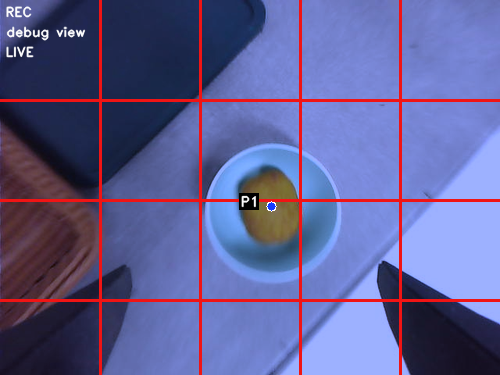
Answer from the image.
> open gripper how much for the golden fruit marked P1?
5.4 centimeters
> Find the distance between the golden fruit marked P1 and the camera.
32.4 centimeters
